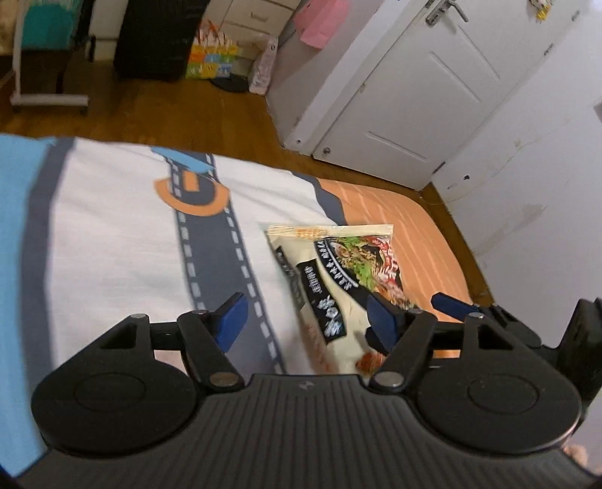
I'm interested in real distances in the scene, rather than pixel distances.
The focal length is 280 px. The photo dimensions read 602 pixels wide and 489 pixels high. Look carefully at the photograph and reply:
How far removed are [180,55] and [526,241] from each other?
1.932 meters

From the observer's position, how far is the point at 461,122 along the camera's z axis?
1.267 meters

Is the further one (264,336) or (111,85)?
(111,85)

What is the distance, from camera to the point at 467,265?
1416mm

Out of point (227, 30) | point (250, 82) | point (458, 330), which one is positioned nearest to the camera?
point (458, 330)

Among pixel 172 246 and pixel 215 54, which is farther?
pixel 215 54

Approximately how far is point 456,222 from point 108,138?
179.1 centimetres

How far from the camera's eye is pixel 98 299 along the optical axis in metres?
0.167

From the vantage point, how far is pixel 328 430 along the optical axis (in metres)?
0.043

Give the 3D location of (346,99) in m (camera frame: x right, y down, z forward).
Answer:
(0.173, -0.544, 1.064)

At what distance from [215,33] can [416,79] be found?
101.7 cm

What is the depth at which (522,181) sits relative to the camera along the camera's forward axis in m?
1.150

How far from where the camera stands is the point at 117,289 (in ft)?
0.591

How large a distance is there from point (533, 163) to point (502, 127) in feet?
0.936

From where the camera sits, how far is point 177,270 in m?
0.219

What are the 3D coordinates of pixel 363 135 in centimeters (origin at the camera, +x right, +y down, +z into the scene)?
(27.3, -44.7, 123.3)

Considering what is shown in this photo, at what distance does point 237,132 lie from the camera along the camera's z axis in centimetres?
114.1

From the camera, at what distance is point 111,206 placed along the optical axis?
21.8 centimetres

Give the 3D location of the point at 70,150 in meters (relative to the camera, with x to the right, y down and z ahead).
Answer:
(-0.262, -0.091, 0.221)

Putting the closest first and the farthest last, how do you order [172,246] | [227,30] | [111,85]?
[172,246], [111,85], [227,30]

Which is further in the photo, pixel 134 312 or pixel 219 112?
pixel 219 112

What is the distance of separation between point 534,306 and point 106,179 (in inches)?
66.25

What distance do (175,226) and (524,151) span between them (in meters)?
1.629
